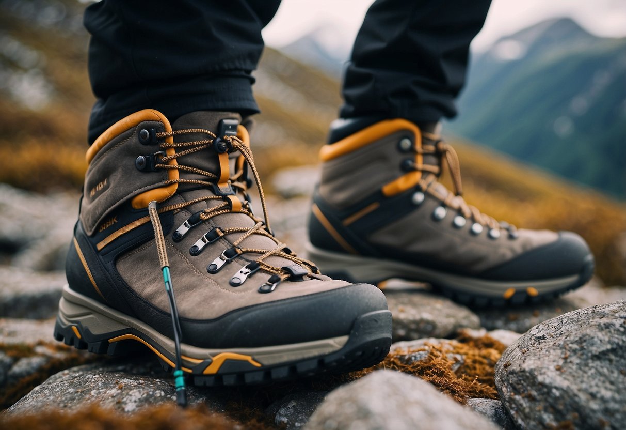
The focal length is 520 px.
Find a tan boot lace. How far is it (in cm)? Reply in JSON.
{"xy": [234, 201], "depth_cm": 51.8}
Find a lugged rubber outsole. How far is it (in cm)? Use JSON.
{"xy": [224, 362], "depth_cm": 43.8}
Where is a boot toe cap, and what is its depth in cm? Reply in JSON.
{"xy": [288, 319], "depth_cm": 43.3}
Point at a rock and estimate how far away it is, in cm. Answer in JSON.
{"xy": [110, 389], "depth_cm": 47.0}
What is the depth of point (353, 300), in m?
0.44
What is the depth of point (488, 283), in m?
0.68
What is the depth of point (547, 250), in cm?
67.5
